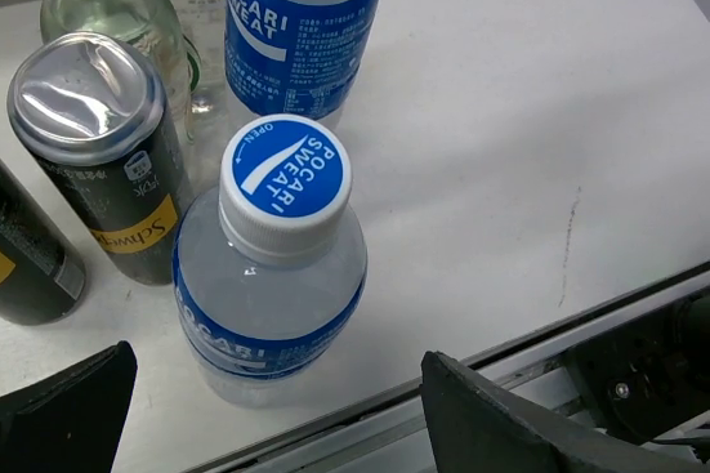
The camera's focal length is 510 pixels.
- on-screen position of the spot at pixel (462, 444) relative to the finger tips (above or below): Below
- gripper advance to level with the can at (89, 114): 7.9 cm
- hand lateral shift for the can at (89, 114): Left by 6.7 cm
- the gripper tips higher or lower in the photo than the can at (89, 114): Lower
